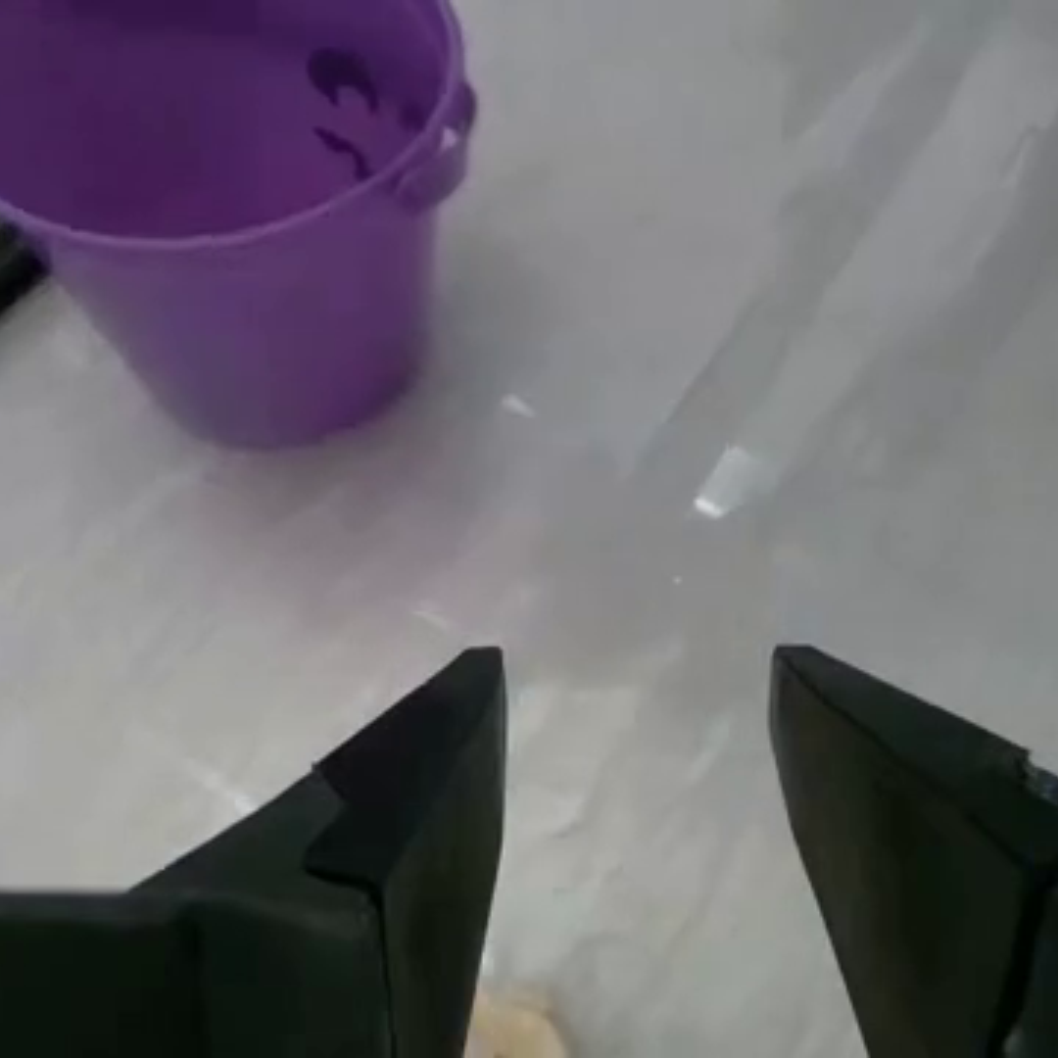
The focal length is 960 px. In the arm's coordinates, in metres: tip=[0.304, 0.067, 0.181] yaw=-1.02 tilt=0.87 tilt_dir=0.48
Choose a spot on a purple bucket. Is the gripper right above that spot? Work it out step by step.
Purple bucket: at (210, 142)
Going straight down, the gripper lands at: (537, 927)
Offset right in the image ≈ -0.125 m
Offset up in the image ≈ 0.263 m
Image right, in the arm's axes = (cos(yaw), sin(yaw)) = (cos(-1.02), sin(-1.02)) = (0.523, -0.852)
Image up, in the arm's axes = (-sin(yaw), cos(yaw)) = (0.852, 0.523)
Move = offset right × image right + offset up × image up = -0.125 × (0.523, -0.852) + 0.263 × (0.852, 0.523) = (0.159, 0.244) m
New position = tip + move = (0.304, 0.067) + (0.159, 0.244) = (0.463, 0.311) m
Length of the move = √(0.159² + 0.244²) = 0.291 m
Lined up (within 0.02 m)? 0.291 ≥ 0.02, so no
